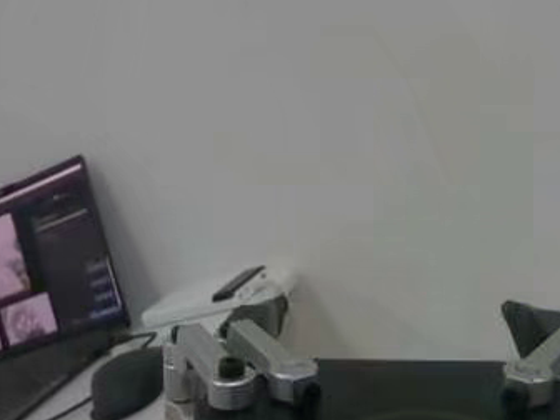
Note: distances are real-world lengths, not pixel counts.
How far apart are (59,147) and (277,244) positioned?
1.173ft

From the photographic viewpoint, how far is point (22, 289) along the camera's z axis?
91.2cm

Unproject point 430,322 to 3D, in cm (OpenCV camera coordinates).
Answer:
(19.7, 14.6, 70.1)

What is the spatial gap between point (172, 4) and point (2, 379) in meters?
0.550

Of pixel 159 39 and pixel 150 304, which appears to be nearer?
pixel 159 39

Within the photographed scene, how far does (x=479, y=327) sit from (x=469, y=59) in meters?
0.336

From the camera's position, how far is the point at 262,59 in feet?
2.307

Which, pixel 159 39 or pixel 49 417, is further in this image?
pixel 159 39

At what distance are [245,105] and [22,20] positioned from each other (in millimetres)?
356

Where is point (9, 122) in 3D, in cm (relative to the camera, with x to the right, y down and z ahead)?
(-39.3, -13.1, 88.0)

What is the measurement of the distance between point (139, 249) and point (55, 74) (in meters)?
0.274

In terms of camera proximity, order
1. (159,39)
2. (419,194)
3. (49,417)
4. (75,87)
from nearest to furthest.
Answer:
(49,417) → (419,194) → (159,39) → (75,87)

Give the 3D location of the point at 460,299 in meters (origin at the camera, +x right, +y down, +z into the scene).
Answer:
(0.231, 0.114, 0.679)

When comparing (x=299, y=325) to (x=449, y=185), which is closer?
(x=449, y=185)

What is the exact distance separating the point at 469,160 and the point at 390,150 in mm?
97

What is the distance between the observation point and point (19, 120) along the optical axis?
2.864 ft

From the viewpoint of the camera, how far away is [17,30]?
83.4 cm

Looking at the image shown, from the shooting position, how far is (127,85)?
0.789 m

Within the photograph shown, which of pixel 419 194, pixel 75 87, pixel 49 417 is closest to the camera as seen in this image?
pixel 49 417

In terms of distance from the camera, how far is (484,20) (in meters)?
0.588

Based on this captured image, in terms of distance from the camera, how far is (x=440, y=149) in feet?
2.112

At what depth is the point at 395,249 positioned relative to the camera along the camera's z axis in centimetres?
69.7

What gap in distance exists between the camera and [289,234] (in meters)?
0.750
